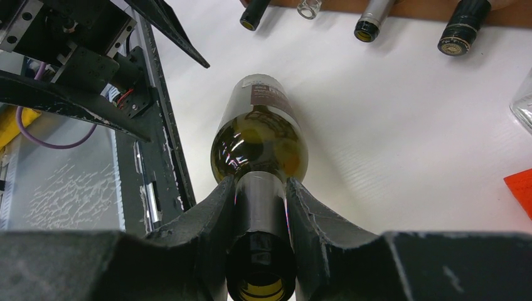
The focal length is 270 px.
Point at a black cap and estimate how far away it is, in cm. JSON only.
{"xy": [366, 29], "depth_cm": 31.2}
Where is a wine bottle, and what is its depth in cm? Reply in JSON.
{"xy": [458, 46], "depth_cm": 26.2}
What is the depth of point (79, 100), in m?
0.232
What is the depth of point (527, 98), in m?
0.251
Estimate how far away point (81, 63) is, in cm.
23.7
